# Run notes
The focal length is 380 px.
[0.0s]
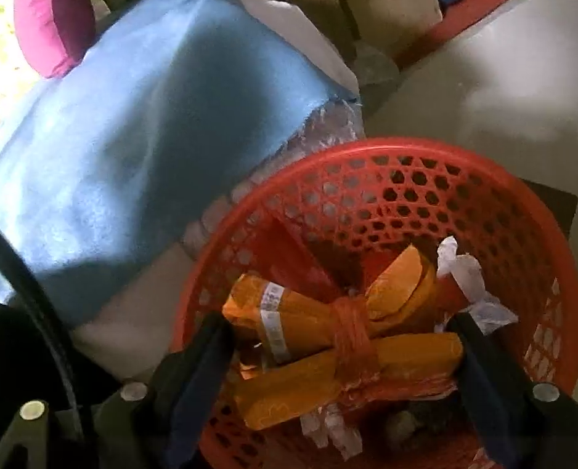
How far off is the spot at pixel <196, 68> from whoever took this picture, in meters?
Its depth is about 0.280m.

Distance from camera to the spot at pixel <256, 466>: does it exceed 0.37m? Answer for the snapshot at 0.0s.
no

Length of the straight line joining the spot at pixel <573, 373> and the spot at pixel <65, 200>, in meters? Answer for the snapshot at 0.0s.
0.366m

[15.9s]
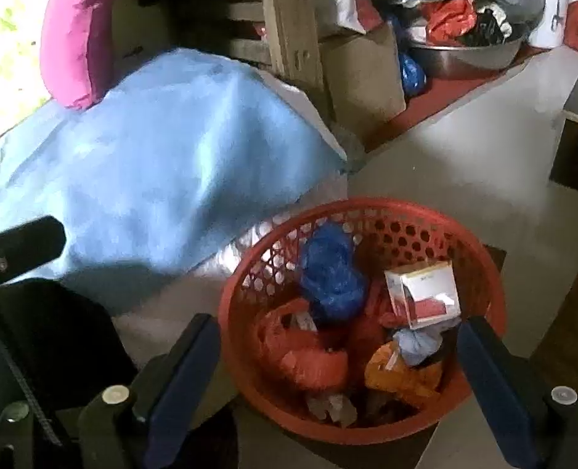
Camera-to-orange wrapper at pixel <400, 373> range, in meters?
The orange wrapper at pixel <400, 373> sits about 0.305m away.

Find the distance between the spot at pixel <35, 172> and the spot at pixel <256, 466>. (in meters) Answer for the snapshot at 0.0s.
Around 0.346m.

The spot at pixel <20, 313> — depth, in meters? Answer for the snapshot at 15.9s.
It's about 0.216m away.

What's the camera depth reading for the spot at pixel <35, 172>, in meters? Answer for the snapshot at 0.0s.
0.332m.

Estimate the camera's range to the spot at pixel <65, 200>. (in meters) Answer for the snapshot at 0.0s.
0.283m or so.

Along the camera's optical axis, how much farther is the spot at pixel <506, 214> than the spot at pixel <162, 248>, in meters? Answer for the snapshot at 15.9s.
0.407m.

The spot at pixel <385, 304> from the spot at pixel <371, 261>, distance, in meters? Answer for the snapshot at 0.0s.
Around 0.212m, point to point.

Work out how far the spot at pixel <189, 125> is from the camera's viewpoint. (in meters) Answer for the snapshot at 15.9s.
0.450m from the camera.

